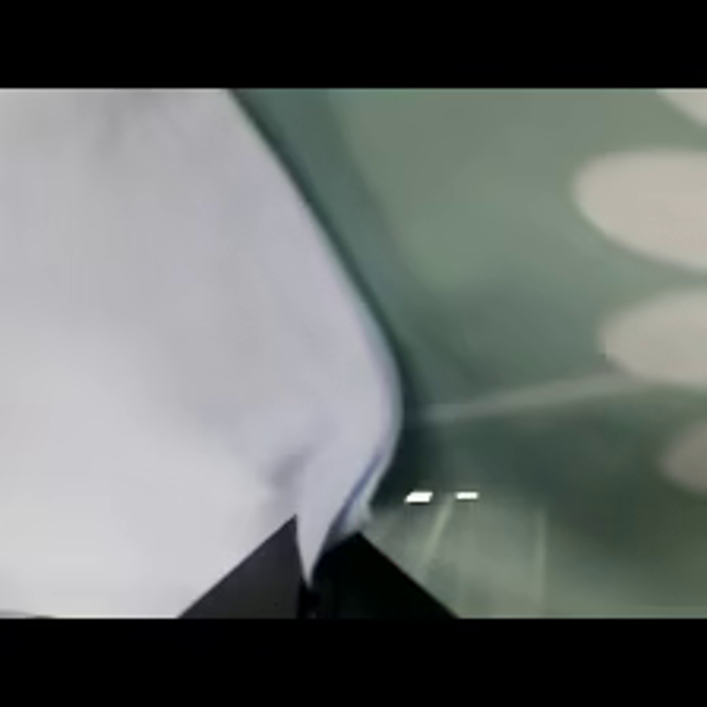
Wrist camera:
Need depth of the surface at [639, 209] from the camera. Round it.
Approximately 11 centimeters.
Depth estimate for the surface at [493, 146], please. Round it.
11 centimeters, roughly.
If you measured straight from the surface at [493, 146] to the surface at [377, 130] with a ruler, what would you get? Round it.
Straight line: 2 centimeters.
Give me the depth of the surface at [355, 231]. Round it.
13 centimeters, roughly.
Give the depth of the surface at [547, 112] relative to the camera. Round it.
Roughly 10 centimeters from the viewpoint.
Guess how far the surface at [623, 367] is from the lens. Round it.
Close to 12 centimeters.
What is the distance between the surface at [459, 295] and the surface at [639, 209], measured point to point? Round it.
approx 3 centimeters
How far away does the surface at [459, 295] sit from the point where this was shot? Round it.
Approximately 13 centimeters.
